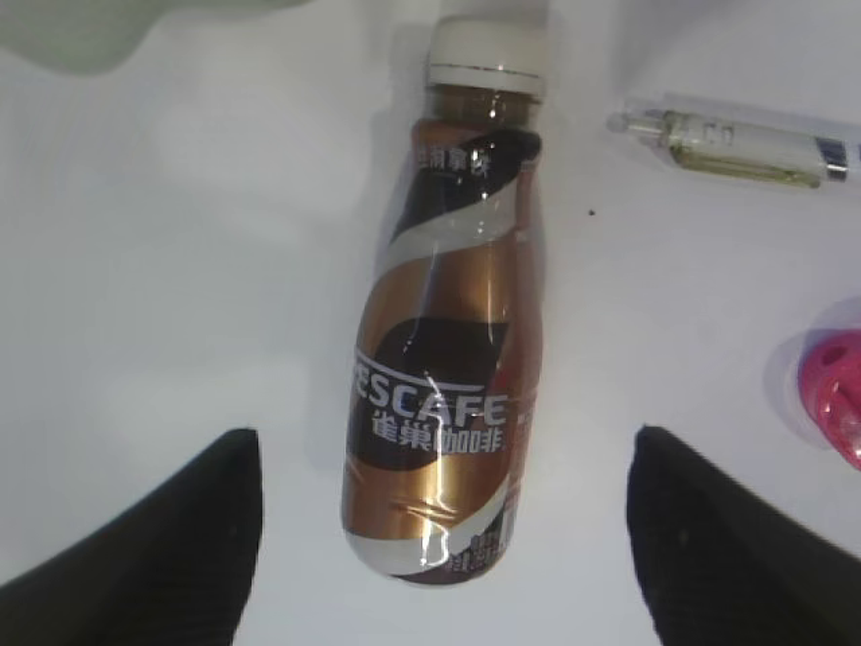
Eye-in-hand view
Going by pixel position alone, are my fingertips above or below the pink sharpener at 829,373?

below

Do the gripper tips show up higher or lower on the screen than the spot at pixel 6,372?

lower

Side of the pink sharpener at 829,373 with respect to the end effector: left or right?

right

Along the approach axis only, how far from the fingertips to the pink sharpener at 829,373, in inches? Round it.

3

